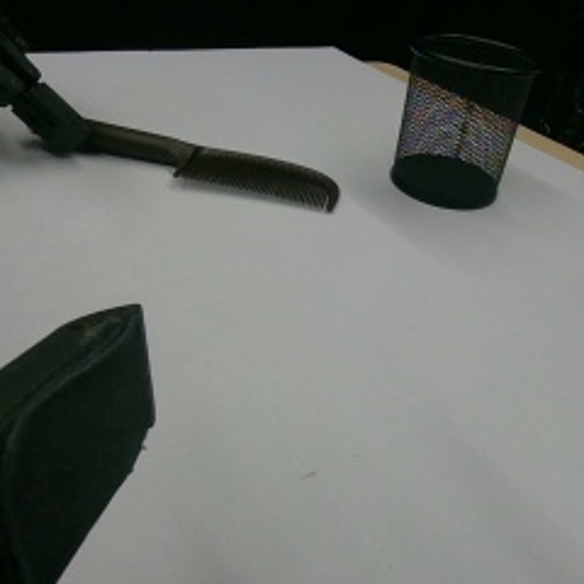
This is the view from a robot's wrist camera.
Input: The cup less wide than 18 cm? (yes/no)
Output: yes
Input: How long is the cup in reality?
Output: I'd put the cup at 12.3 cm.
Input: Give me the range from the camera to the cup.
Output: Somewhere near 34.1 cm.
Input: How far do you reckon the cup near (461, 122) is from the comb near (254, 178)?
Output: Roughly 14.1 cm.
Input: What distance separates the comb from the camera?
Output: Depth: 35.8 cm.
